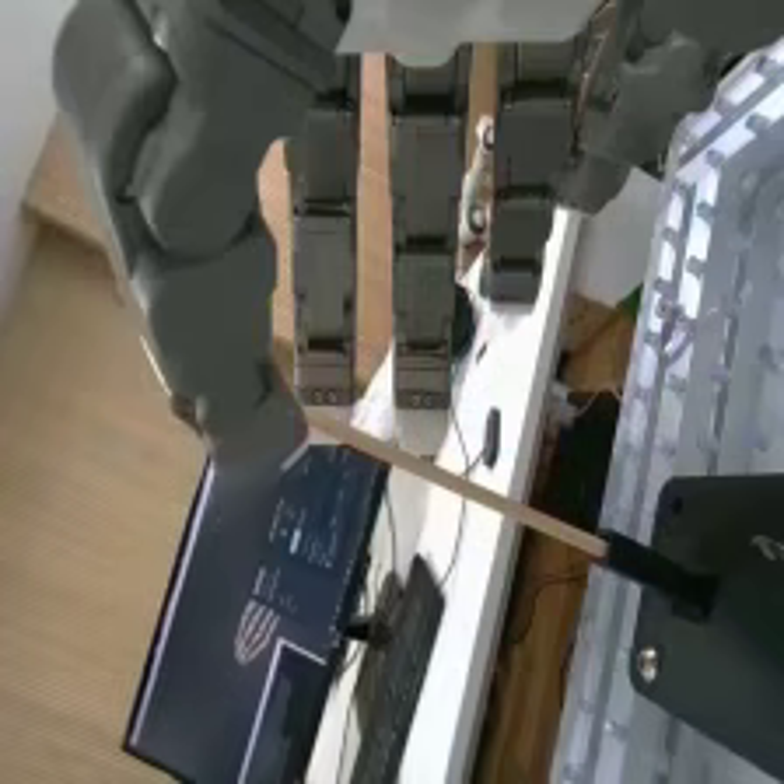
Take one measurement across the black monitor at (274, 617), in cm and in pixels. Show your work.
True size ≈ 31.7 cm
Endpoints: (169, 586), (340, 637)
Size in the image = √((340 - 169)² + (637 - 586)²) = 178 px
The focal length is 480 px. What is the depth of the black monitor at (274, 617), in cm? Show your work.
Distance = focal length × true size / size in the image = 480 × 31.7 / 178 = 85.5 cm
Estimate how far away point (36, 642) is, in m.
2.243
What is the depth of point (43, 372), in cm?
236.1
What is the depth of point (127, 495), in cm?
236.7
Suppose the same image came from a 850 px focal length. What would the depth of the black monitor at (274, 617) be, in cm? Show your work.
Distance = focal length × true size / size in the image = 850 × 31.7 / 178 = 151.4 cm
